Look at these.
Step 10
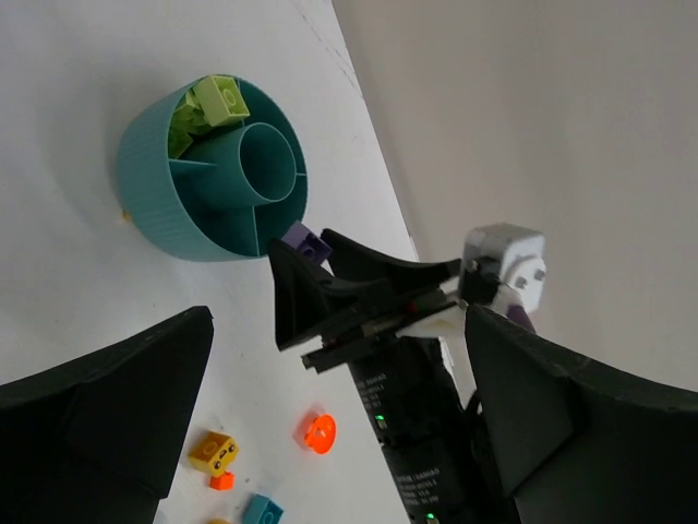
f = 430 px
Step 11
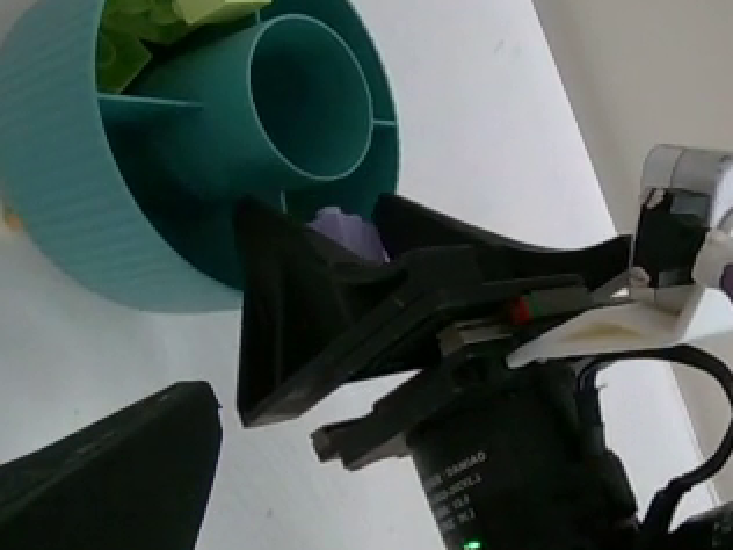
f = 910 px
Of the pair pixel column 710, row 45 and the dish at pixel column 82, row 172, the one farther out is pixel column 710, row 45.
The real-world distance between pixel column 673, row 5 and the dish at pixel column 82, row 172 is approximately 0.492 m.
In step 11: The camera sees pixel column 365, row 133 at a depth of 0.364 m.
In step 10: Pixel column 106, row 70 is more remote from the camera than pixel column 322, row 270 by 0.090 m.
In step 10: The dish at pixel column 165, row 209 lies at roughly 0.307 m from the camera.
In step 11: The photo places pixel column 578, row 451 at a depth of 0.246 m.
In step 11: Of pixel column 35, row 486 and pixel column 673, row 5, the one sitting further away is pixel column 673, row 5.
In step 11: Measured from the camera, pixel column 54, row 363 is 0.390 m away.
